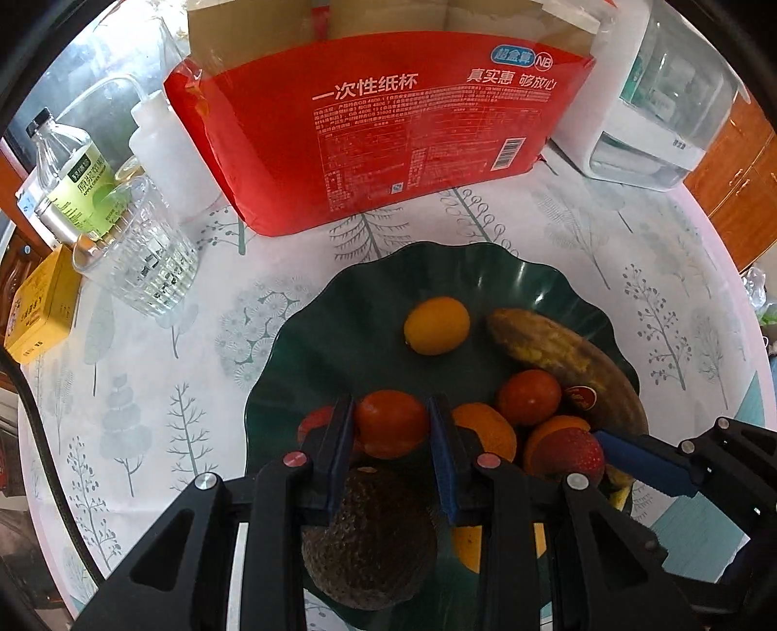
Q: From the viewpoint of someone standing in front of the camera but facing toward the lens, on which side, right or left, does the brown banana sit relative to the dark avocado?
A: left
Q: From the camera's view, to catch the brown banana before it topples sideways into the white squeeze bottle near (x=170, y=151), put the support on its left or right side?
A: left
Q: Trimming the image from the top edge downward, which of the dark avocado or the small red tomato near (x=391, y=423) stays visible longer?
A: the dark avocado
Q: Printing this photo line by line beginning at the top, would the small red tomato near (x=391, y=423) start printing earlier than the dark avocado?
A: yes
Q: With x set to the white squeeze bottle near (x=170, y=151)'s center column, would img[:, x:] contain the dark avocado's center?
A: yes
